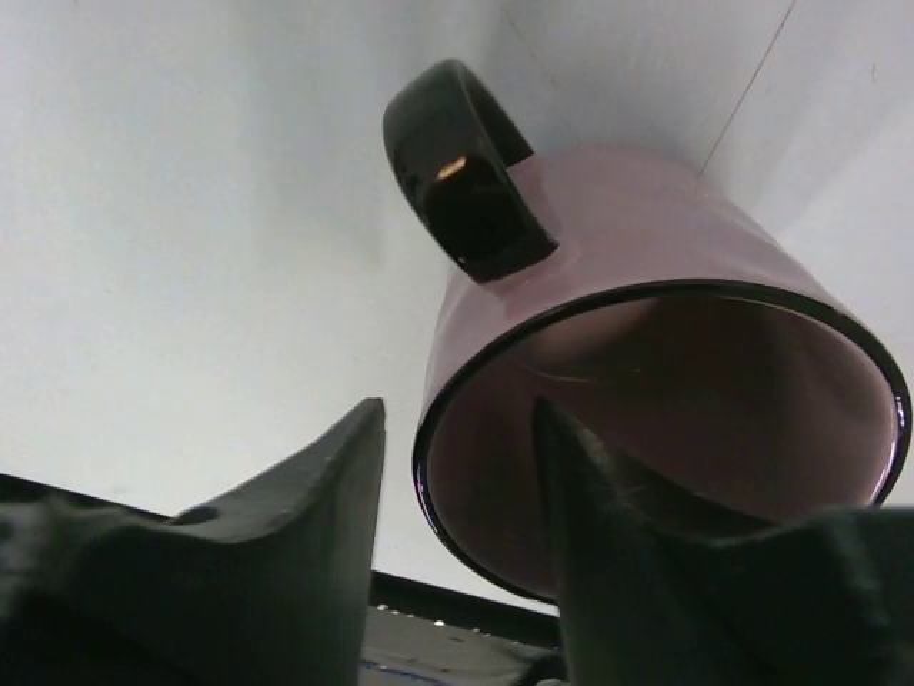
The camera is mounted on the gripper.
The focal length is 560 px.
Q: What is the separation between the fingertips and the handle at (452, 143)?
A. 57 mm
B. 39 mm
C. 28 mm
D. 81 mm
A: D
Q: What distance is the pink mug at (617, 293) from the robot's fingertips?
A. 157 mm
B. 77 mm
C. 38 mm
A: B
